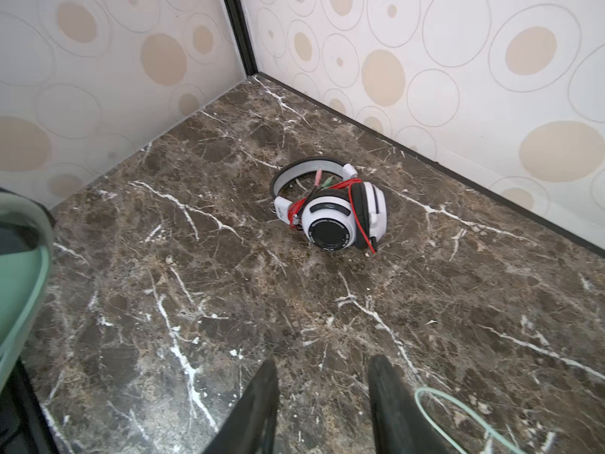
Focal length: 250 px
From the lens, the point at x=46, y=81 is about 52.3 cm away.
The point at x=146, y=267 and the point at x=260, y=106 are 44.0 cm apart.
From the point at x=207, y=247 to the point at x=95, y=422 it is 26.0 cm.
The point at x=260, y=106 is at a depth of 66.9 cm.
